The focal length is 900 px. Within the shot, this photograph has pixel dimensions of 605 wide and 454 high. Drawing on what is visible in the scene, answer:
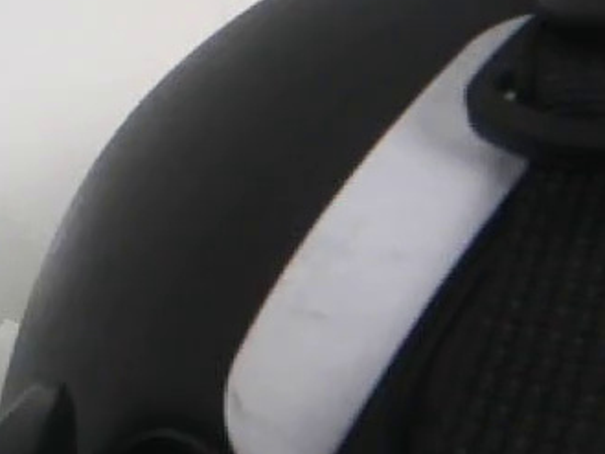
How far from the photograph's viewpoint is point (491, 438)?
0.074m

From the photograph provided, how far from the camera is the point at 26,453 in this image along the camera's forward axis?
95 mm

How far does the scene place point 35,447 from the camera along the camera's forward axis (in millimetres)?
96

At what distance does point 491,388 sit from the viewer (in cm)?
7.5
